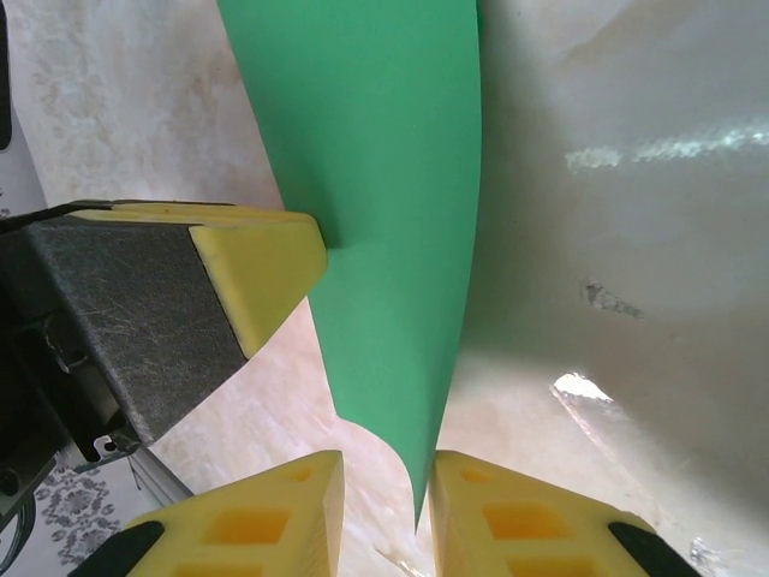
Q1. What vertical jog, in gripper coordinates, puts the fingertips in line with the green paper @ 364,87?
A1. up by 2.7 inches

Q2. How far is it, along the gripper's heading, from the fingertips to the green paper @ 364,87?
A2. around 2.2 inches

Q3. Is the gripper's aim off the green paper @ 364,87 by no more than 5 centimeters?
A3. no

